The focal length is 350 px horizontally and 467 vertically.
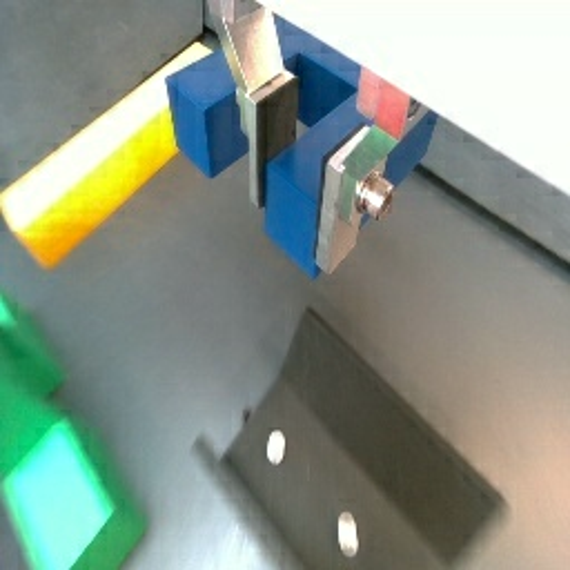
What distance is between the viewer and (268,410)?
0.211 metres

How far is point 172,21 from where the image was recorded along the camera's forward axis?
14.59 inches

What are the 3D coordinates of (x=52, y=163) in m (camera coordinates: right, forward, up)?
(-0.176, 0.270, 0.073)

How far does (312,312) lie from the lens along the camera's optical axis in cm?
20.1

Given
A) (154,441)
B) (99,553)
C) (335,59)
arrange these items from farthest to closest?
(154,441) > (335,59) > (99,553)

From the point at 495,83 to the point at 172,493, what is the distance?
0.686 ft

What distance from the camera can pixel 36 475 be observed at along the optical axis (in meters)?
0.168

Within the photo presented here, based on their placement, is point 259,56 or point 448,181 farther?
point 448,181

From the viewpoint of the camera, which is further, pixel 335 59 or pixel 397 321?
pixel 397 321

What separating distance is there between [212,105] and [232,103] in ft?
0.041

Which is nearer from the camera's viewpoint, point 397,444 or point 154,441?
point 397,444

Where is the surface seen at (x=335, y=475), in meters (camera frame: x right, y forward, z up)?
(0.032, 0.194, -0.079)

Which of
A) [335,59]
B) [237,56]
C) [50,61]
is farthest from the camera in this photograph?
[50,61]

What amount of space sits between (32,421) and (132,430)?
0.202 ft

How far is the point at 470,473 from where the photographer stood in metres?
0.162

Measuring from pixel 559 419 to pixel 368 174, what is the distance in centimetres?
18.6

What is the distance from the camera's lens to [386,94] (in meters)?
0.095

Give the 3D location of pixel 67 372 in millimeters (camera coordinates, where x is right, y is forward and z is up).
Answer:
(-145, 239, -44)

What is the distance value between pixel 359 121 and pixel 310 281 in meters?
0.107

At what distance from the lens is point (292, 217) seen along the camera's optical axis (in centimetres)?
14.5

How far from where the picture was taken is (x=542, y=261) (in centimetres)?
24.5

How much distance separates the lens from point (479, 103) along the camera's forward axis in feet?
0.213

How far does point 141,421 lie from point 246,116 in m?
0.161
